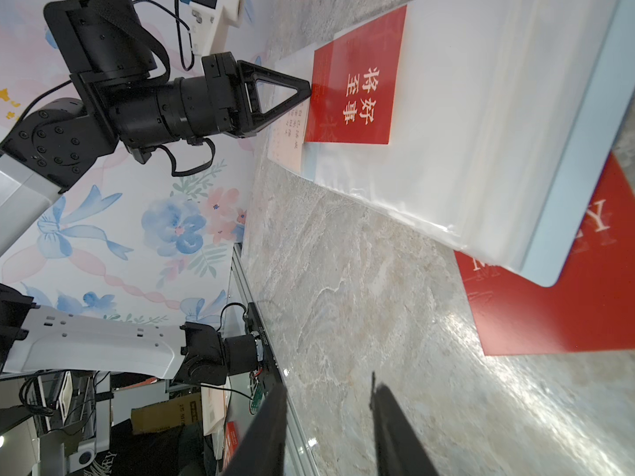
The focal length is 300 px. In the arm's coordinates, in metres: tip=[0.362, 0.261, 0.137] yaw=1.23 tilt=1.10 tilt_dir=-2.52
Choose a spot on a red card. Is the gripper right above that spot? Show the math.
Red card: at (615, 302)
Spot straight below the gripper: (534, 342)
Error right in the picture ~ 0.036 m
Error up in the picture ~ 0.025 m
Picture right, in the arm's axes = (cos(yaw), sin(yaw)) = (cos(1.23), sin(1.23)) = (0.334, 0.942)
Picture up, in the arm's axes = (-sin(yaw), cos(yaw)) = (-0.942, 0.334)
Move = error right * picture right + error up * picture up = 0.036 * (0.334, 0.942) + 0.025 * (-0.942, 0.334) = (-0.012, 0.042) m
Goal = tip + move = (0.362, 0.261) + (-0.012, 0.042) = (0.350, 0.303) m
Length of the move = sqrt((-0.012)**2 + 0.042**2) = 0.044 m
Lined up (within 0.02 m)? 0.044 >= 0.02, so no
